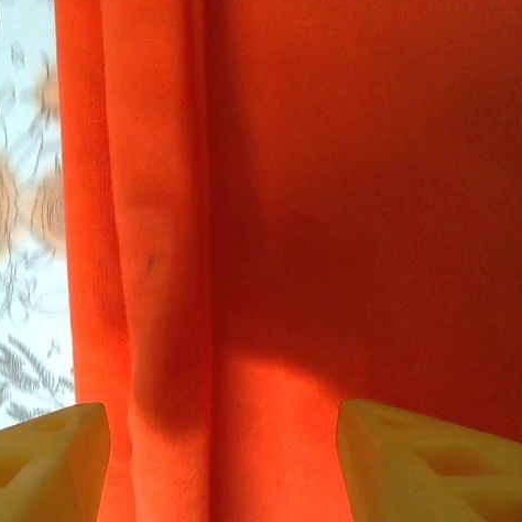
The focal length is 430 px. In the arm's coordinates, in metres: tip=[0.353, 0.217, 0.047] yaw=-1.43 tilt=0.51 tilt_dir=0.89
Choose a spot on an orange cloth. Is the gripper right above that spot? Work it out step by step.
Orange cloth: pixel (318, 218)
Spot straight below the gripper: (240, 400)
Gap right in the image ~ 0.018 m
Gap up in the image ~ 0.044 m
Image right, in the arm's axes = (cos(yaw), sin(yaw)) = (cos(-1.43), sin(-1.43)) = (0.140, -0.990)
Image up, in the arm's axes = (-sin(yaw), cos(yaw)) = (0.990, 0.140)
Move = gap right * image right + gap up * image up = 0.018 * (0.140, -0.990) + 0.044 * (0.990, 0.140) = (0.046, -0.012) m
Goal = tip + move = (0.353, 0.217) + (0.046, -0.012) = (0.399, 0.205) m
Distance to move = sqrt(0.046**2 + (-0.012)**2) = 0.048 m
Lined up (within 0.02 m)? 0.048 >= 0.02, so no
